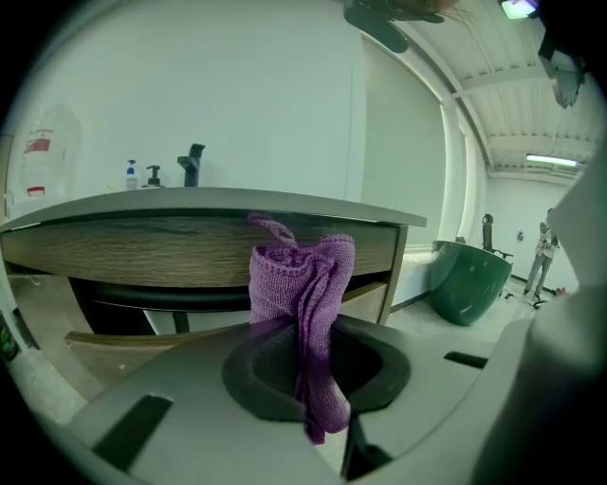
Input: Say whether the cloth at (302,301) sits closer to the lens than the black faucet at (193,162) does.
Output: Yes
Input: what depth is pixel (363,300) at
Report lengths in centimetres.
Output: 15.4
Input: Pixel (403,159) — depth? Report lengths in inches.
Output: 36.0
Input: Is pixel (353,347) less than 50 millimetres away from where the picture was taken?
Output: No
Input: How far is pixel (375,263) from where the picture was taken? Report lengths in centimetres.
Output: 15.1
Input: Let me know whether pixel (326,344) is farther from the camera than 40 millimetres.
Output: Yes
